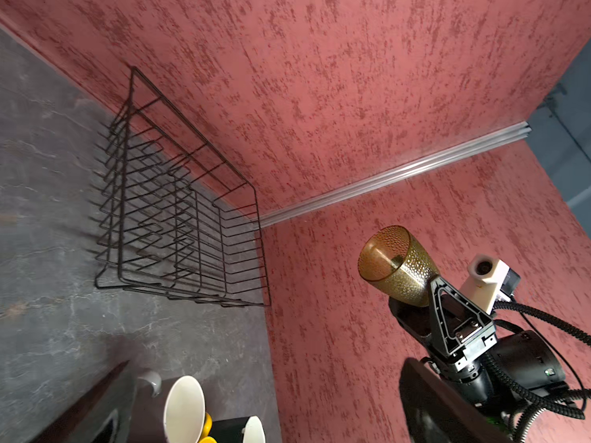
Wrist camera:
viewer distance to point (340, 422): 82.2 cm
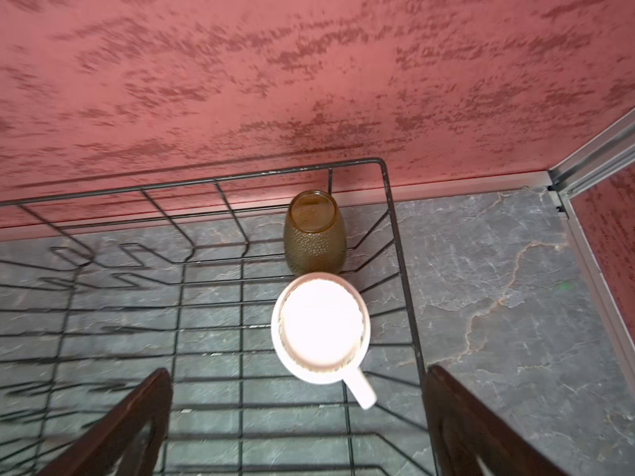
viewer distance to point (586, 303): 32.9 cm
